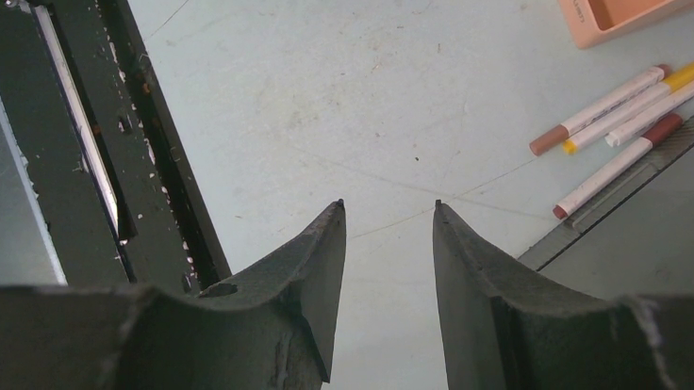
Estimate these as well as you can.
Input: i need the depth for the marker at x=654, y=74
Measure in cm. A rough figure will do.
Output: 32 cm
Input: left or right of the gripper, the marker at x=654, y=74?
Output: right
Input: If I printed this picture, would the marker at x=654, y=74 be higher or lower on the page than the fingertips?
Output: higher
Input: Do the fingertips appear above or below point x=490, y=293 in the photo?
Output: above
